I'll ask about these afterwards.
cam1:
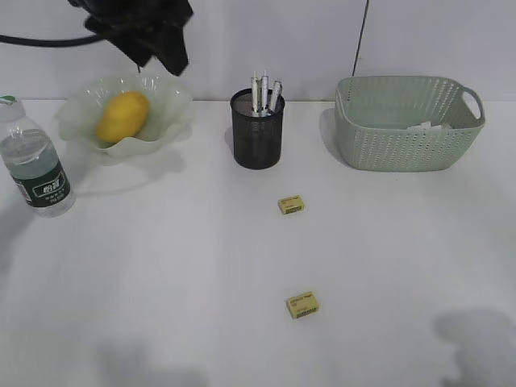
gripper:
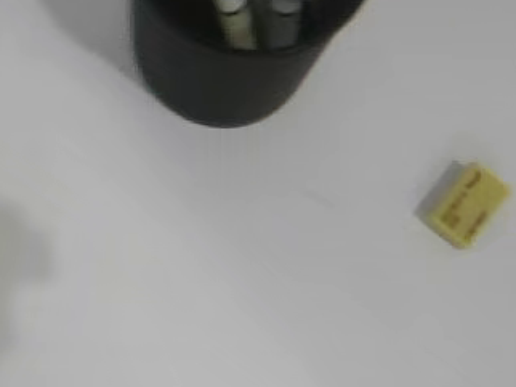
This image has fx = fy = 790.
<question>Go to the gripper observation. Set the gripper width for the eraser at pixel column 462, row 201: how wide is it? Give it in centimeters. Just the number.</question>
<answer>2.8</answer>
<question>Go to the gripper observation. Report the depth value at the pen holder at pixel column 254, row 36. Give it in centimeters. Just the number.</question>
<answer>30.5</answer>
